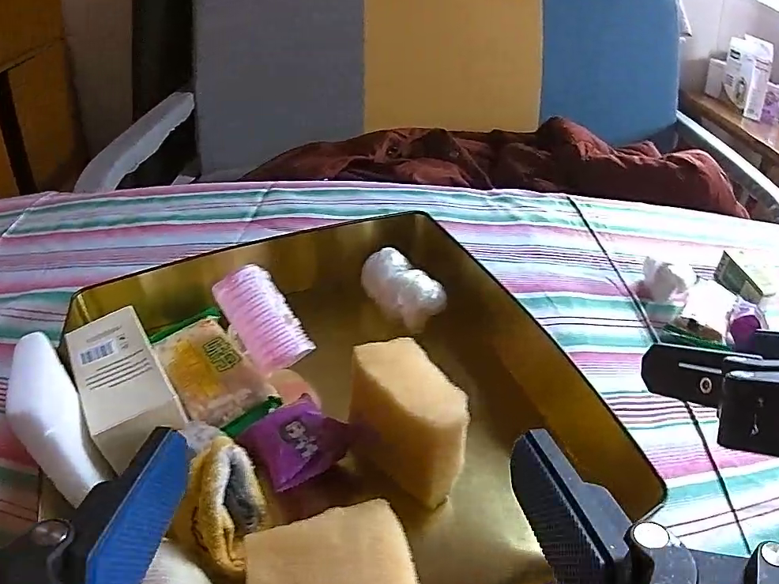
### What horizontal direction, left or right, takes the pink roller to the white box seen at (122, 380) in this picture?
left

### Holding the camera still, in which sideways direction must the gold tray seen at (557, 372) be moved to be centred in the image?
left

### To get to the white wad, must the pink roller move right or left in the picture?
right

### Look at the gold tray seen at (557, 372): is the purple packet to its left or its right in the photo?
left

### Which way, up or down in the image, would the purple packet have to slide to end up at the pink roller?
up

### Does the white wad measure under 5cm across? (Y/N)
Y

